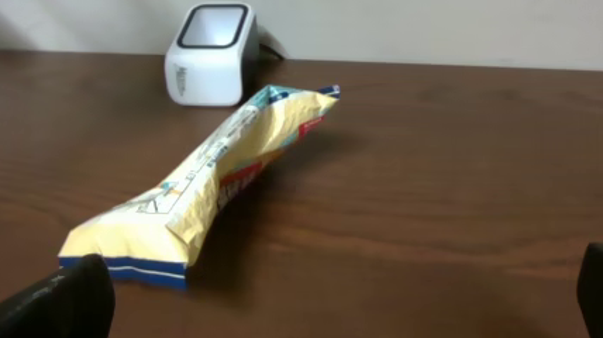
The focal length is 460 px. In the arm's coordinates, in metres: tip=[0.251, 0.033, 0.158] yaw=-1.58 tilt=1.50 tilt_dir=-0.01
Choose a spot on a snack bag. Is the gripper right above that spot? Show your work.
Snack bag: pixel (148, 234)
Where the gripper would land: below the picture
Error right in the picture ≈ -0.123 m
Error up in the picture ≈ 0.149 m
Picture right, in the arm's axes = (cos(yaw), sin(yaw)) = (cos(-1.58), sin(-1.58)) = (-0.009, -1.000)
Picture up, in the arm's axes = (-sin(yaw), cos(yaw)) = (1.000, -0.009)
Move = error right · picture right + error up · picture up = -0.123 · (-0.009, -1.000) + 0.149 · (1.000, -0.009) = (0.150, 0.122) m
Goal = tip + move = (0.251, 0.033) + (0.150, 0.122) = (0.401, 0.155) m
Length of the move = √(0.150² + 0.122²) = 0.193 m
Lined up (within 0.02 m)? 0.193 ≥ 0.02, so no
